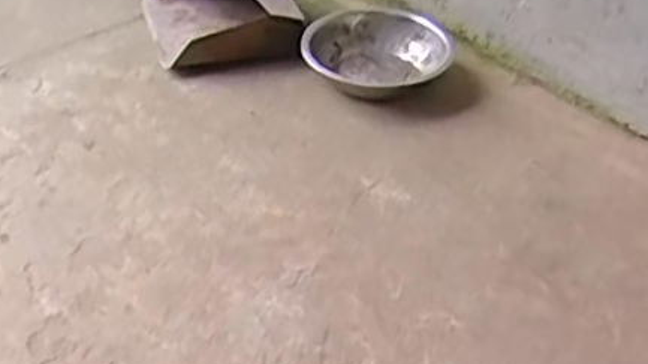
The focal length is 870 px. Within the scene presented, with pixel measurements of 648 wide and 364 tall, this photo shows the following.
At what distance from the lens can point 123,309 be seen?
1111 mm

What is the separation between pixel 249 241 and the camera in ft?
3.932

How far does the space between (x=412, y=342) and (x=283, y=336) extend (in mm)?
160

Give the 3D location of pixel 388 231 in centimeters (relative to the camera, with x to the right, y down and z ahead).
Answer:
(9.3, 7.2, 126.0)

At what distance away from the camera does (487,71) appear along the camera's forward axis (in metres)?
1.625

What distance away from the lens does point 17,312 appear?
1.099m

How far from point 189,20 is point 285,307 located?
2.638 feet

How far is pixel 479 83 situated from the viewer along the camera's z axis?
5.205ft

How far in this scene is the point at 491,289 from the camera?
3.855 ft

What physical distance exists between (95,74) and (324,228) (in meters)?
0.554

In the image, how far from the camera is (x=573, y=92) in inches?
62.81

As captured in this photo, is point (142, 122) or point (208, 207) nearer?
point (208, 207)

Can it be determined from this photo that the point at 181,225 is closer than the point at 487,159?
Yes

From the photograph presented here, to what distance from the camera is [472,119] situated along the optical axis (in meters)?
1.508

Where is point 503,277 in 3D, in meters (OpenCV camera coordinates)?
(0.248, 0.132, 1.198)

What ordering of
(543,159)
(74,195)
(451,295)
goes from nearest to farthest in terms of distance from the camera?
(451,295) < (74,195) < (543,159)

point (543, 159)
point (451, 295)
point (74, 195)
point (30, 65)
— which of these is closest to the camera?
point (451, 295)

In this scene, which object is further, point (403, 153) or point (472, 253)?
point (403, 153)

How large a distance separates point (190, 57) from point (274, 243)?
19.95 inches

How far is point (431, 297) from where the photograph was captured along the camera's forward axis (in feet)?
3.762

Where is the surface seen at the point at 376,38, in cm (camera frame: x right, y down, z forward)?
(10.0, -27.4, 165.5)

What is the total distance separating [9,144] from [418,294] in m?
0.689

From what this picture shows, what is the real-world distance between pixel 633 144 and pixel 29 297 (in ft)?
3.302
